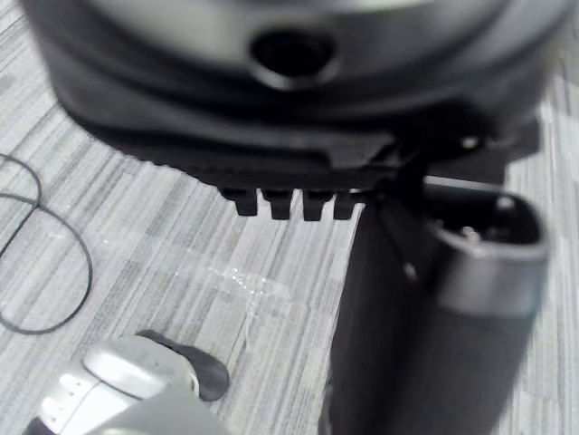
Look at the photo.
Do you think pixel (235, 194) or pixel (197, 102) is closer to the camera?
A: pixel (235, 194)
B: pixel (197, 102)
B: pixel (197, 102)
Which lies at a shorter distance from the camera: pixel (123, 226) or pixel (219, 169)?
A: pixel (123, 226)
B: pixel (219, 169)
B: pixel (219, 169)
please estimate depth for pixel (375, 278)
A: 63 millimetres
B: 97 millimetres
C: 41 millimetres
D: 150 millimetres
A: 63 millimetres
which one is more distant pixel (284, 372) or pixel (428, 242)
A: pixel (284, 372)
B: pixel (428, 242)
A: pixel (284, 372)
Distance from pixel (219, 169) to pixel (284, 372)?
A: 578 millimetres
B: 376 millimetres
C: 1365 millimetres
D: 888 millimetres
A: 578 millimetres
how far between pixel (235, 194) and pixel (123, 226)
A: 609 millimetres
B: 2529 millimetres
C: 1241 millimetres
A: 609 millimetres
